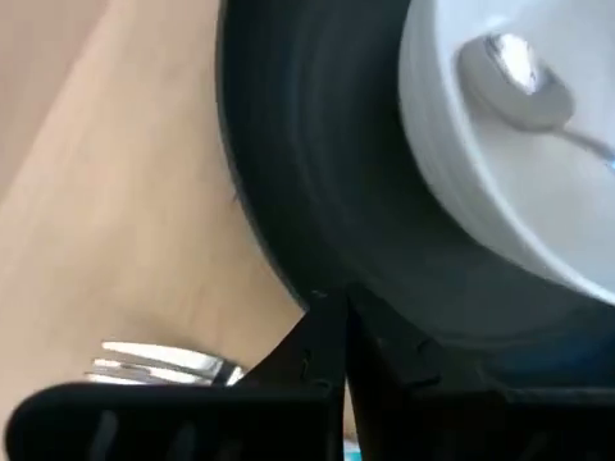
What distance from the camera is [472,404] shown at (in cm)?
3.9

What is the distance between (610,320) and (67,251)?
23.0 centimetres

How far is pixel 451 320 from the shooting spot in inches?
6.85

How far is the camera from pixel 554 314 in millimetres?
185

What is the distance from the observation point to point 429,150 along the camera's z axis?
0.125 m

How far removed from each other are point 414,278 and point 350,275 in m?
0.029

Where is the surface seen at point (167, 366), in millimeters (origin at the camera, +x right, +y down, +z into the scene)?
(-54, 53, 159)

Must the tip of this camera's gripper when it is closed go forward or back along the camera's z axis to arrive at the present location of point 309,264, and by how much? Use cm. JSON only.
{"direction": "forward", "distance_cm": 4.5}

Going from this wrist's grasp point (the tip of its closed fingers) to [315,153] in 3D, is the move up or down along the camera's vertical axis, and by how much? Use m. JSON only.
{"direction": "up", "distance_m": 0.051}

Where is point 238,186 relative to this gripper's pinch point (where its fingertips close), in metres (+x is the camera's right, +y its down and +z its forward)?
(-0.034, -0.036, 0.038)

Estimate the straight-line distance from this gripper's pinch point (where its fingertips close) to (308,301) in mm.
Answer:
40

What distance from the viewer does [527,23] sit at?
175 mm

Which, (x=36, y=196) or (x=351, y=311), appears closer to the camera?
(x=351, y=311)

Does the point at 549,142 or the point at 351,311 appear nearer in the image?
the point at 351,311

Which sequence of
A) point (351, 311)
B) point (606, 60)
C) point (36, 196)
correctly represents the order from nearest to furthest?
point (351, 311)
point (36, 196)
point (606, 60)

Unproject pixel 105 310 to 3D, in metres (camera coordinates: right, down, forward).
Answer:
(-0.077, 0.030, 0.156)

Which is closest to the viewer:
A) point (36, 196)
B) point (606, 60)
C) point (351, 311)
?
point (351, 311)

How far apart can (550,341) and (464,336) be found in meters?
0.042

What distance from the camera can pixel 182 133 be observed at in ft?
0.542

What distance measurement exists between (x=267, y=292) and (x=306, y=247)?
0.094 feet

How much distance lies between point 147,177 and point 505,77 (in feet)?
0.477

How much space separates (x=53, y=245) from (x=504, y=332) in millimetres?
187

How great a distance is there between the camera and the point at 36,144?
153 millimetres

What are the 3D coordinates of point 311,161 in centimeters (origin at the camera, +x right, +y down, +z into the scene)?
(0.2, -2.7, 16.3)

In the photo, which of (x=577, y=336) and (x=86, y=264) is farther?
(x=577, y=336)

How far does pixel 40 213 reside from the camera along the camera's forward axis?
0.152 m

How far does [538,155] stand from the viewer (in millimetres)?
174
